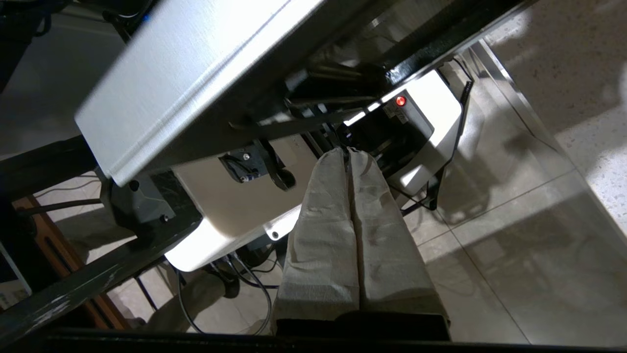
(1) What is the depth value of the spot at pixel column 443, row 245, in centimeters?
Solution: The camera is 122.5 centimeters from the spot at pixel column 443, row 245.
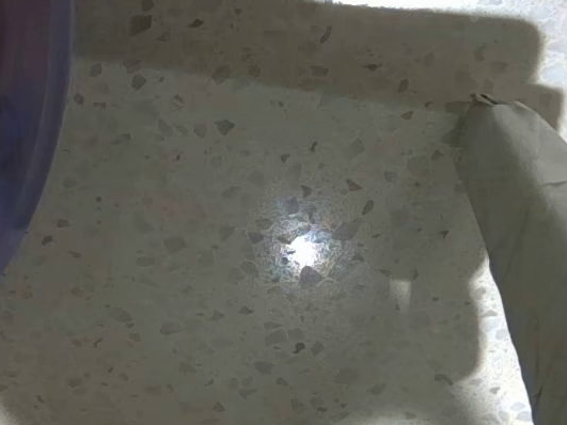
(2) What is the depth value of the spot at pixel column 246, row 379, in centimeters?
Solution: The camera is 16.9 centimeters from the spot at pixel column 246, row 379.
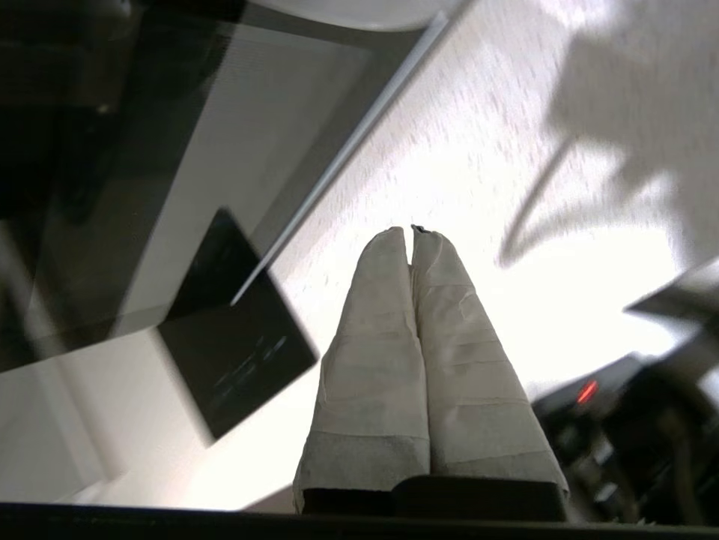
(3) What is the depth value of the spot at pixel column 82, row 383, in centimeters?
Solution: The camera is 93.9 centimeters from the spot at pixel column 82, row 383.
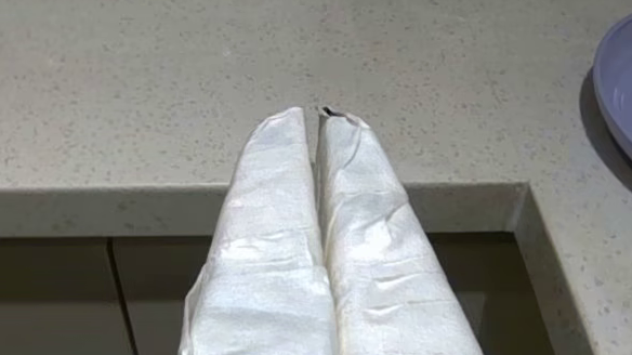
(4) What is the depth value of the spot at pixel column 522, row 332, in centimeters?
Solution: The camera is 41.6 centimeters from the spot at pixel column 522, row 332.
